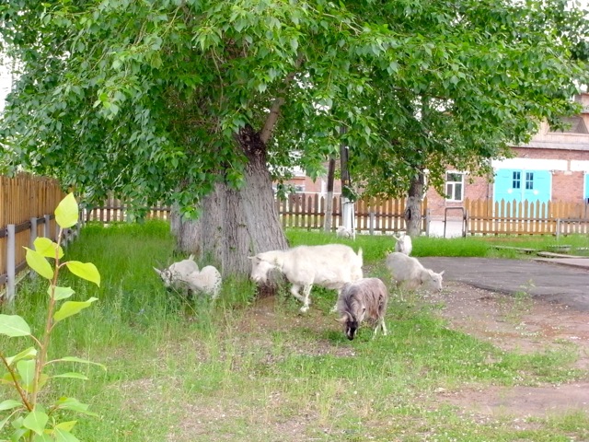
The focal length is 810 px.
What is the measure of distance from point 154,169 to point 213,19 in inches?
86.7

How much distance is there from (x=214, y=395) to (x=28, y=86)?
241 inches

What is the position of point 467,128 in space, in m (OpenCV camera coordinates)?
(2.52, -1.35, 11.86)

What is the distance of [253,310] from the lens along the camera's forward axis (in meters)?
10.4

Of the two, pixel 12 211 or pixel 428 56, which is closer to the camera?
pixel 428 56

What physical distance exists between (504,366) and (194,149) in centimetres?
464

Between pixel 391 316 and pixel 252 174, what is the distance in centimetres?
279

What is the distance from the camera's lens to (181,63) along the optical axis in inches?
361

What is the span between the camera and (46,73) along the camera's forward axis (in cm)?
1097

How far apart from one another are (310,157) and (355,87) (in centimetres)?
91

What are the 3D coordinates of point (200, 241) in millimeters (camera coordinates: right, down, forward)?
(-1609, 353, 13844)

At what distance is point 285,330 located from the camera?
9414 millimetres

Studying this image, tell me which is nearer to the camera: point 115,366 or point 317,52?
point 115,366

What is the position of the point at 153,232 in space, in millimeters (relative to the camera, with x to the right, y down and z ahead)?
(-3938, 321, 22625)

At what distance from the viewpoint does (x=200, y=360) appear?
7914 millimetres

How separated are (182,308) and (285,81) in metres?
3.16

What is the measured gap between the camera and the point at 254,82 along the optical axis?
8.42 m

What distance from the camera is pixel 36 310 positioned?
923cm

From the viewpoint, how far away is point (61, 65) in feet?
36.5

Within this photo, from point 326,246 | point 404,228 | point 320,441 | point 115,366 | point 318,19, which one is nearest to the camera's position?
point 320,441

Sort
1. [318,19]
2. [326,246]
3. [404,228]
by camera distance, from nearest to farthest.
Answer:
[318,19] < [326,246] < [404,228]

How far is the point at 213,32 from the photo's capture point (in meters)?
7.74
